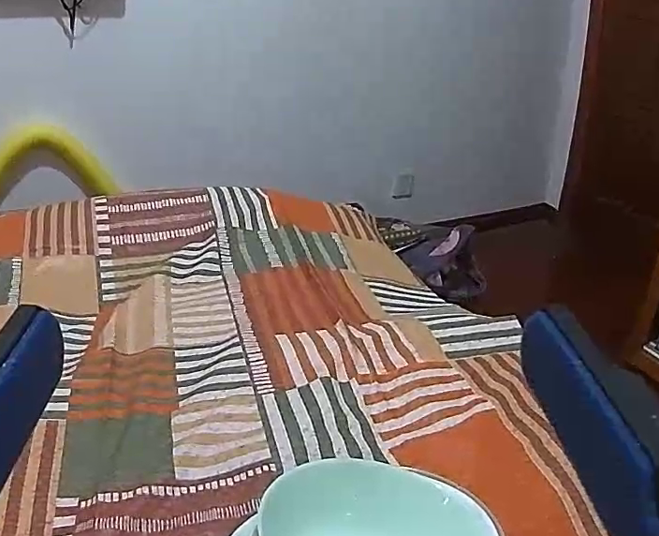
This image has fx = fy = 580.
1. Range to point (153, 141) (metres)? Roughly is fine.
1.6 m
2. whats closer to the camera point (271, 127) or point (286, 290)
Point (286, 290)
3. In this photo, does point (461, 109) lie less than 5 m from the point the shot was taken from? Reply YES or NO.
YES
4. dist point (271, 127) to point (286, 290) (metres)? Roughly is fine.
1.1 m
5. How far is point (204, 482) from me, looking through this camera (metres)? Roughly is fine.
0.5 m
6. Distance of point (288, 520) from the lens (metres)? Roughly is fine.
0.3 m
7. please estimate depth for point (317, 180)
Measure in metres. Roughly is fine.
2.0 m
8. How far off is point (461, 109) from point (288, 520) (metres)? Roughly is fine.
2.0 m
